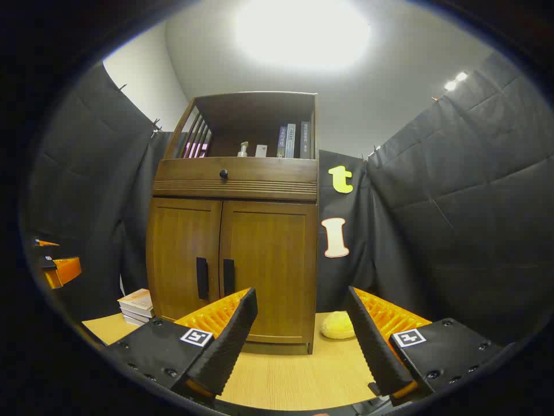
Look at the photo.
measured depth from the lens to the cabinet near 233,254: 21 inches.
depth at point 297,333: 19 inches.
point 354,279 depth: 44 inches.
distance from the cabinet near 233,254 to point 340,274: 36 inches.
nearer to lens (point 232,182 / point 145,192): Point 232,182.
